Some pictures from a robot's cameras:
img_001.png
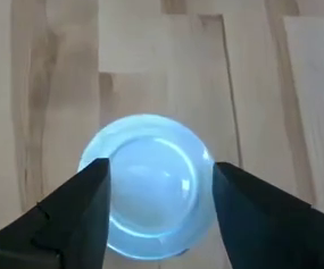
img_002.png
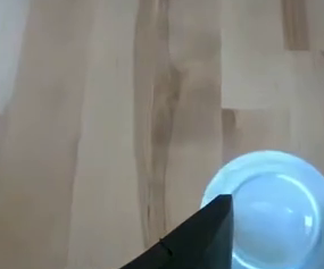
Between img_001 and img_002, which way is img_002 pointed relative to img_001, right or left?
Left
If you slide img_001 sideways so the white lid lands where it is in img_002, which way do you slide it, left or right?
Right
